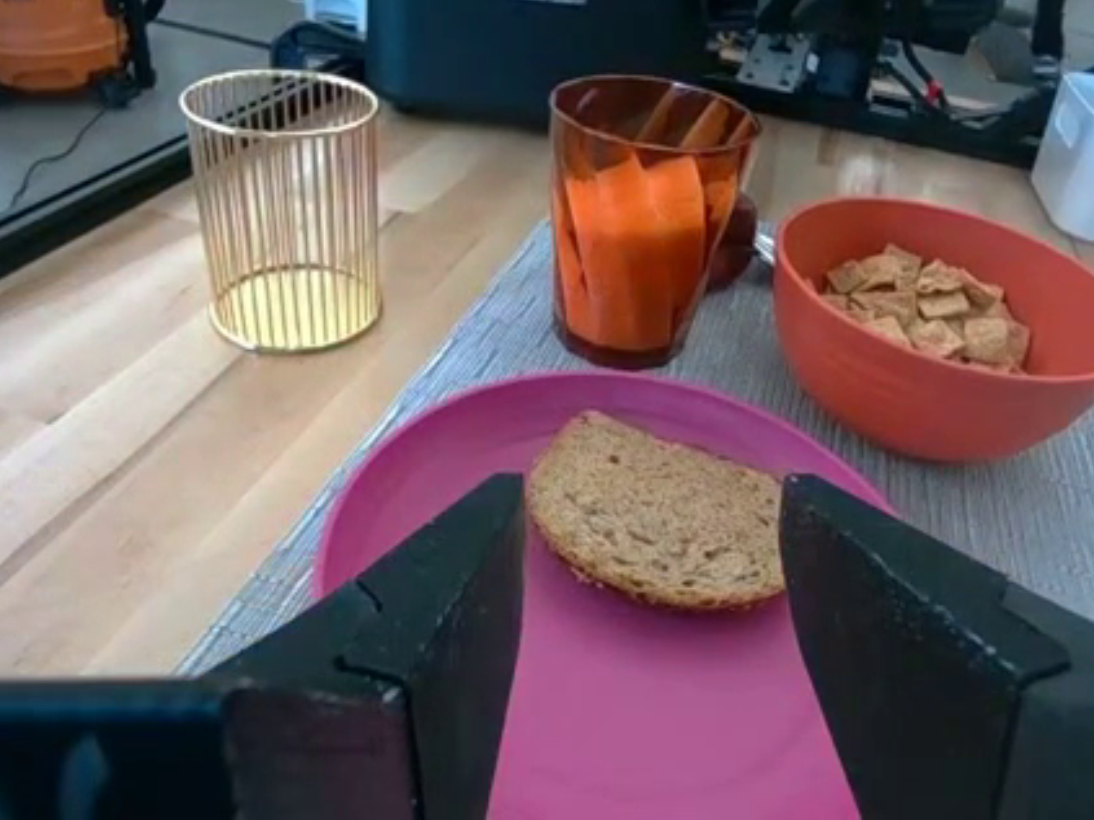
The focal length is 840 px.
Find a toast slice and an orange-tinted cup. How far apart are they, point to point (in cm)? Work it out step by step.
Toast slice: at (655, 510), depth ≈ 28.4 cm
Orange-tinted cup: at (642, 215), depth ≈ 33.3 cm
Offset in the image plane ≈ 10.8 cm
Depth offset = 33.3 - 28.4 = 4.9 cm
Straight-line distance = √(offset in the image plane² + depth offset²) = √(10.8² + 4.9²) = 11.9 cm
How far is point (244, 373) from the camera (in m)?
0.354
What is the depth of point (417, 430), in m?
0.294
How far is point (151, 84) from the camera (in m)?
2.936
